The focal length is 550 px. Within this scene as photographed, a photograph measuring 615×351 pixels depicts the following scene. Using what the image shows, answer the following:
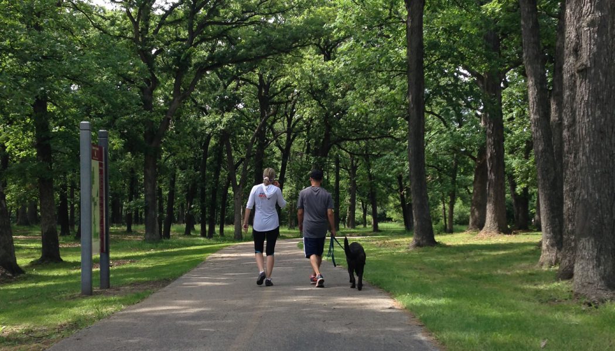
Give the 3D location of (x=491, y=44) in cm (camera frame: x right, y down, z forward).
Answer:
(655, -467, 1961)

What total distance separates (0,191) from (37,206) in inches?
1679

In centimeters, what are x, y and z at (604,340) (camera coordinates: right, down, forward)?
(301, 168, 557)

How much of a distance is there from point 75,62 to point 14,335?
1241 centimetres

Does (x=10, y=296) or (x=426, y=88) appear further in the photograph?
(x=426, y=88)

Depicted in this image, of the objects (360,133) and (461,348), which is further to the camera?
(360,133)

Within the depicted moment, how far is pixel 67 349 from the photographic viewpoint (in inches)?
222

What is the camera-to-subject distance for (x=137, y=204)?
3133 centimetres

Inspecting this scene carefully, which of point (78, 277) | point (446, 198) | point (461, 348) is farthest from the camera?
point (446, 198)

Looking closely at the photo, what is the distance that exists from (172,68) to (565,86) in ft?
72.6

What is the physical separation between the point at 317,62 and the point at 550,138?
1976cm

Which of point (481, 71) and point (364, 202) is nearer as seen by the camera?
point (481, 71)

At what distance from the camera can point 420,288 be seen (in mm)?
9219

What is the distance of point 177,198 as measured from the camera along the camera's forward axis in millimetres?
52375

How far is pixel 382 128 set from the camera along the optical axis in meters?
34.3

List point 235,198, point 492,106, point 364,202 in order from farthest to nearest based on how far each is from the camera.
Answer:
point 364,202 → point 235,198 → point 492,106

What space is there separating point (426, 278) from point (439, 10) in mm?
12057

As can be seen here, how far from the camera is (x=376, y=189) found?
51.0 meters

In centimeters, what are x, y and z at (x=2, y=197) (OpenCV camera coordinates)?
(-829, 60, 1492)

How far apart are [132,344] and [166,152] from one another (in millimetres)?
32071

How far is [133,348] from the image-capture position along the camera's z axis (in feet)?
18.2

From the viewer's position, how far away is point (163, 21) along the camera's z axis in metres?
27.4

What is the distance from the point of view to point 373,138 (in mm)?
35062
